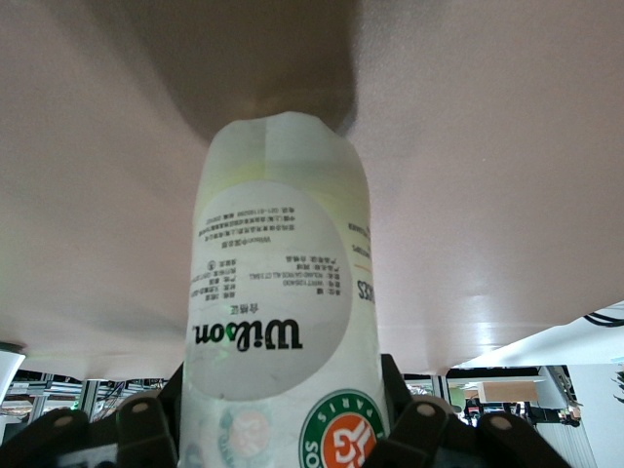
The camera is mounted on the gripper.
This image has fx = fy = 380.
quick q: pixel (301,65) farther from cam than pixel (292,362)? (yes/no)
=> Yes.
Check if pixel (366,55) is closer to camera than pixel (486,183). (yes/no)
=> Yes.
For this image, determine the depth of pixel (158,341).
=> 63.4cm or so.
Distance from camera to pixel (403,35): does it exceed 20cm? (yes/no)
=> No.
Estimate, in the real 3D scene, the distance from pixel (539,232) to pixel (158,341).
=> Roughly 58.6cm in a straight line.
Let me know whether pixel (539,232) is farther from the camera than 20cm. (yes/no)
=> Yes.
